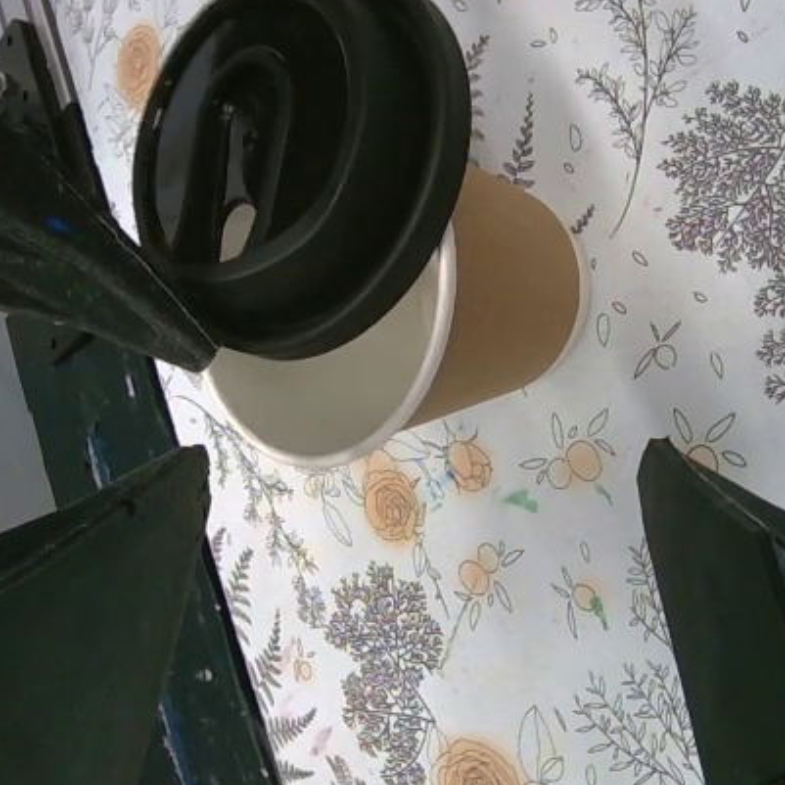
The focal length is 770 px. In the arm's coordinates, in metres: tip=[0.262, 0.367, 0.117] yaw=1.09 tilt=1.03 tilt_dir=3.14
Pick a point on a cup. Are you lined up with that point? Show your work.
Cup: pixel (507, 290)
Going straight down, the gripper lands at: (632, 429)
Gap right in the image ≈ -0.007 m
Gap up in the image ≈ 0.037 m
Image right, in the arm's axes = (cos(yaw), sin(yaw)) = (cos(1.09), sin(1.09)) = (0.462, 0.887)
Image up, in the arm's axes = (-sin(yaw), cos(yaw)) = (-0.887, 0.462)
Move = gap right × image right + gap up × image up = -0.007 × (0.462, 0.887) + 0.037 × (-0.887, 0.462) = (-0.036, 0.011) m
New position = tip + move = (0.262, 0.367) + (-0.036, 0.011) = (0.226, 0.378) m
Length of the move = √((-0.036)² + 0.011²) = 0.038 m
Lined up (within 0.02 m)? 0.038 ≥ 0.02, so no
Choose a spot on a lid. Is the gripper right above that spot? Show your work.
Lid: pixel (306, 151)
Going straight down, the gripper lands at: (632, 429)
Gap right in the image ≈ -0.021 m
Gap up in the image ≈ 0.061 m
Image right, in the arm's axes = (cos(yaw), sin(yaw)) = (cos(1.09), sin(1.09)) = (0.462, 0.887)
Image up, in the arm's axes = (-sin(yaw), cos(yaw)) = (-0.887, 0.462)
Move = gap right × image right + gap up × image up = -0.021 × (0.462, 0.887) + 0.061 × (-0.887, 0.462) = (-0.064, 0.010) m
New position = tip + move = (0.262, 0.367) + (-0.064, 0.010) = (0.198, 0.377) m
Length of the move = √((-0.064)² + 0.010²) = 0.065 m
Lined up (within 0.02 m)? 0.065 ≥ 0.02, so no
